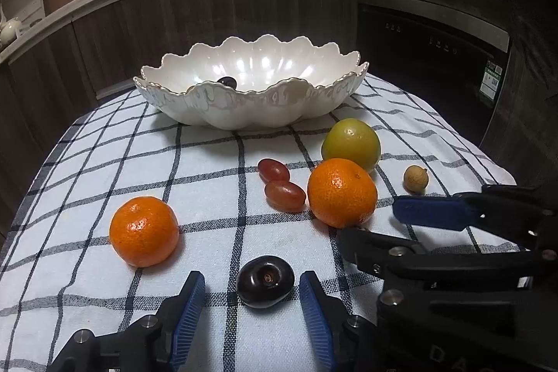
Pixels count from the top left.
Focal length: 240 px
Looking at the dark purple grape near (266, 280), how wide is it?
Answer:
roughly 27 mm
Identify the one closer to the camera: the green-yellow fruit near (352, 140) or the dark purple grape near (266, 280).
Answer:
the dark purple grape
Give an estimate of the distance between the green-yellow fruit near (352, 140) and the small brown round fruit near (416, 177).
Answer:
roughly 63 mm
